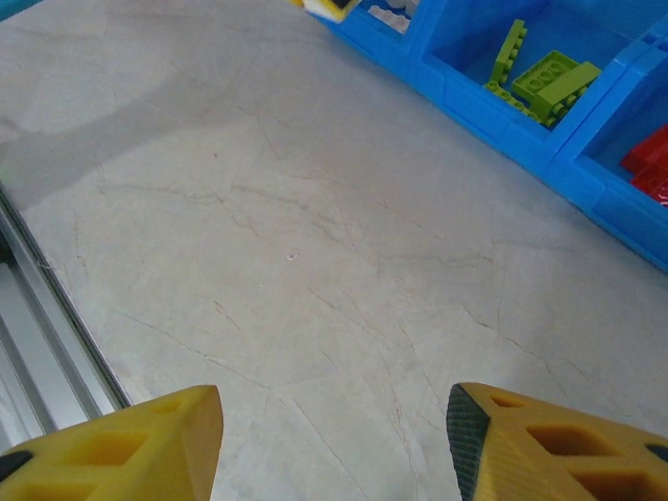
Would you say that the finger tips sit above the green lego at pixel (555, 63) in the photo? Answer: no
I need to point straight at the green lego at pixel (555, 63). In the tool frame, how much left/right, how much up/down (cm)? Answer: right by 21.5 centimetres, up by 6.3 centimetres
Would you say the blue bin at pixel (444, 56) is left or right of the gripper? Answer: right
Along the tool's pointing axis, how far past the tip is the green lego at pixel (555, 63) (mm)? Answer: 365 millimetres
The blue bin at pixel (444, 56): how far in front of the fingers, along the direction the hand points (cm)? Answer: 34.8 centimetres
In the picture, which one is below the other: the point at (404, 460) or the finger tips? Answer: the point at (404, 460)
